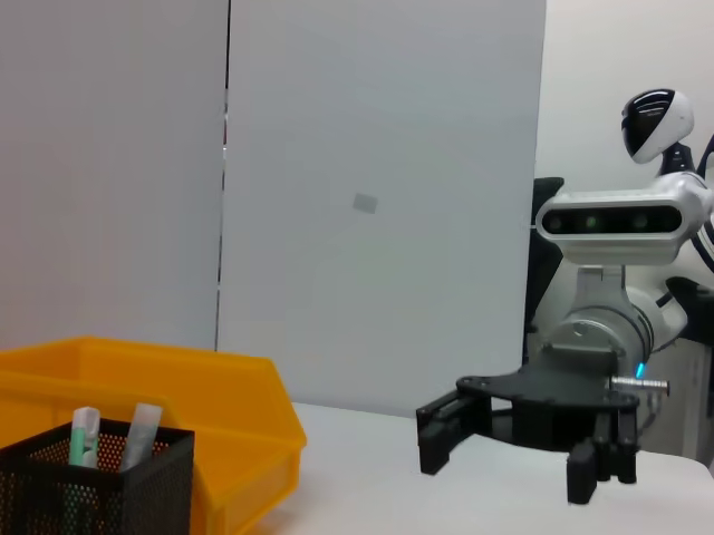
Please tell me the depth of the spot at 321,360 as seen from the camera. Tell me briefly. -> I'd say 86.5 cm.
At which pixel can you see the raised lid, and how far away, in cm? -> This photo doesn't show any raised lid.
Estimate the distance that separates the spot at 88,278 and the spot at 175,135. Tell me briefly. -> I get 21.2 cm.
Point to the pen holder, then give the depth in cm. -> 100,485, 31.3 cm
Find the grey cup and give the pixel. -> This photo doesn't show any grey cup.
